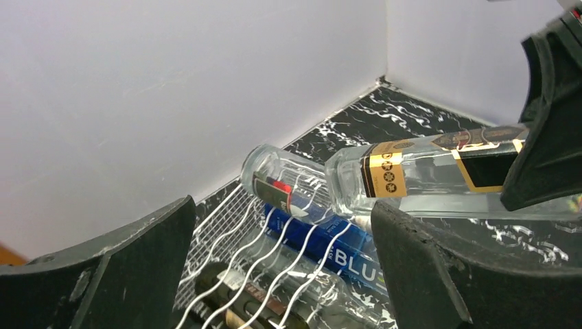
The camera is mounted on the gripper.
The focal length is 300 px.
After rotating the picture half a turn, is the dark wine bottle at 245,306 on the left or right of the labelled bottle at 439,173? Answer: Right
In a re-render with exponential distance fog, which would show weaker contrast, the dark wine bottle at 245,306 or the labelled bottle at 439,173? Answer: The dark wine bottle
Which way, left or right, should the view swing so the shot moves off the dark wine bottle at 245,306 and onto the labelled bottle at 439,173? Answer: Right
